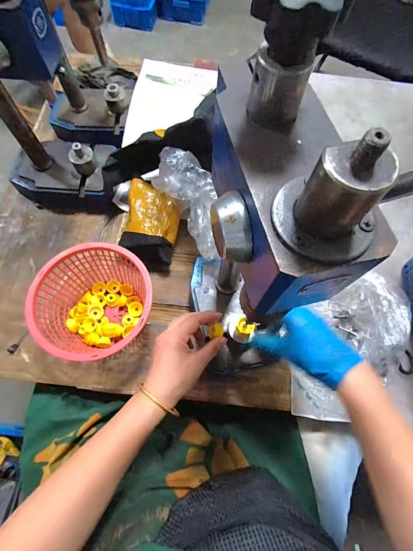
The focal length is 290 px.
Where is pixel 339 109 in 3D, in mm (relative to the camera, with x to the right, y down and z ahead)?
(312, -388, 677)

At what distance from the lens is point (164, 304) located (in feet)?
1.701

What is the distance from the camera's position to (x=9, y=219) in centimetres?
56.6

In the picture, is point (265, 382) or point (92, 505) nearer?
point (92, 505)

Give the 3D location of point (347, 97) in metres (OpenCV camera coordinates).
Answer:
(0.336, -0.426, 0.690)

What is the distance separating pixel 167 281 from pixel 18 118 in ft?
1.193

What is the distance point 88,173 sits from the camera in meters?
0.553

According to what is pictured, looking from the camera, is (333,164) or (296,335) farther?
(296,335)

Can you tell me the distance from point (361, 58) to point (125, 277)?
1256 mm

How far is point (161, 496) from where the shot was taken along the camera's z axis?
351 millimetres

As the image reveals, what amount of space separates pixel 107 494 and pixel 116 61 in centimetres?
86.6

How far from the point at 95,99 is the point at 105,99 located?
0.226ft

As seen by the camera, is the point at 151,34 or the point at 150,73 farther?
the point at 151,34

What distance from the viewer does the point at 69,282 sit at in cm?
47.5

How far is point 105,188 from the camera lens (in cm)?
53.3

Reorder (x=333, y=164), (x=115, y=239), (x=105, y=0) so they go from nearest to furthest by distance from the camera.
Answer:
(x=333, y=164), (x=115, y=239), (x=105, y=0)

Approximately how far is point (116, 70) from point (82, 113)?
179mm

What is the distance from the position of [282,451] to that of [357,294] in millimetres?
290

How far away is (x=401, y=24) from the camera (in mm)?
1044

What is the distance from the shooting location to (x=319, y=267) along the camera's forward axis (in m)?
0.147

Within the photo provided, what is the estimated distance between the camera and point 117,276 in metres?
0.506

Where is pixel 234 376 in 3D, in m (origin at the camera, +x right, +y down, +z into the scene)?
(0.046, 0.163, 0.467)

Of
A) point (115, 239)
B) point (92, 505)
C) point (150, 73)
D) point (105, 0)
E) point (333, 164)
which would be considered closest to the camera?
point (333, 164)
